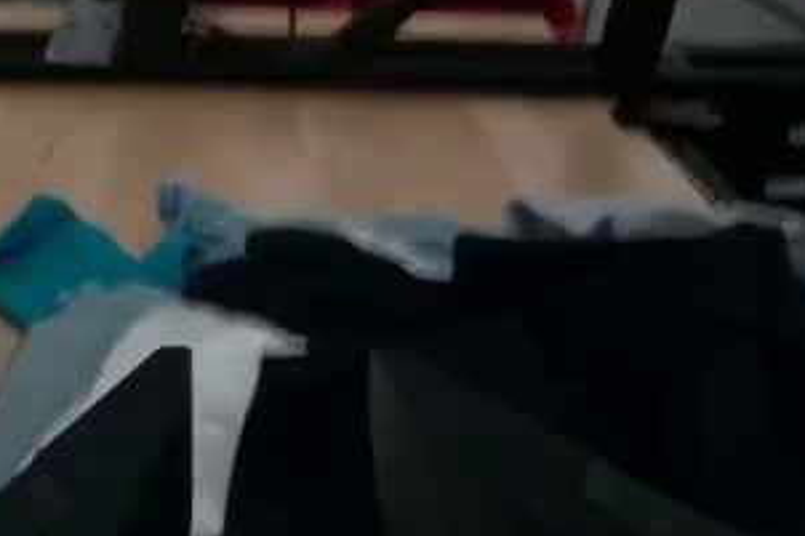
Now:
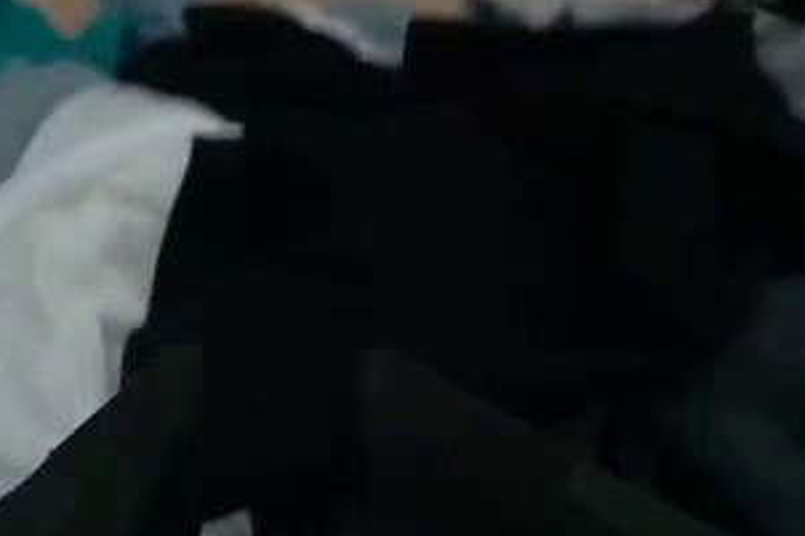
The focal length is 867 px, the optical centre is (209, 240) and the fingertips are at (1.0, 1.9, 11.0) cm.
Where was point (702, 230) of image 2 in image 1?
[757, 432]
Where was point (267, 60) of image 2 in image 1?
[323, 278]
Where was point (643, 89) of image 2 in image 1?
[684, 297]
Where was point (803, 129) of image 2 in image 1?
out of view
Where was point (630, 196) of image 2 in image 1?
[683, 400]
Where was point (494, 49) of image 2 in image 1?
[538, 262]
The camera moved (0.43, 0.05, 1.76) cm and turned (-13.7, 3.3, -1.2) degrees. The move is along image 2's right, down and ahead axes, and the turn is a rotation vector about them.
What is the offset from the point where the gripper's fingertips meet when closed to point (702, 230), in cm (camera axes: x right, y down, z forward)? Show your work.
Match in image 1: (757, 432)
Lens distortion: small
Corrected for the turn = (757, 432) rotated by (13.7, -3.3, 1.2) degrees = (676, 229)
Parallax in x = 676 - 702 = -26 px
Pixels from centre = 676 - 209 = 467 px
Depth = (focal length * move right - pixels from centre * move ahead) / parallax = (867 * 0.43 - 467 * 1.76) / (-26) = (372.81 - 821.92) / (-26) = -449.11 / (-26) = 17.3 cm
Right of the camera = (x - centre x) * depth / focal length = (702 - 209) * 17.3 / 867 = 9.8 cm
Down from the camera = (y - centre y) * depth / focal length = (230 - 240) * 17.3 / 867 = -0.2 cm
From the fingertips = (right, down, depth) - fingertips = (9.8, -0.2, 17.3) - (1.0, 1.9, 11.0) = (8.8, -2.1, 6.3) cm
If I closed now, would that point be between the fingertips? no
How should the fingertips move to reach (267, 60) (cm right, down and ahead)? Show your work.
Match in image 1: (323, 278)
Lens distortion: small, but the shift is too small to rely on once the turn is undone
Depth by eye: about 25.3 cm
Right of the camera = (x - centre x) * depth / focal length = (267 - 209) * 25.3 / 867 = 1.7 cm
Down from the camera = (y - centre y) * depth / focal length = (60 - 240) * 25.3 / 867 = -5.3 cm
From the fingertips = (right, down, depth) - fingertips = (1.7, -5.3, 25.3) - (1.0, 1.9, 11.0) = (0.7, -7.2, 14.3) cm
If I closed now, would that point be between the fingertips? no
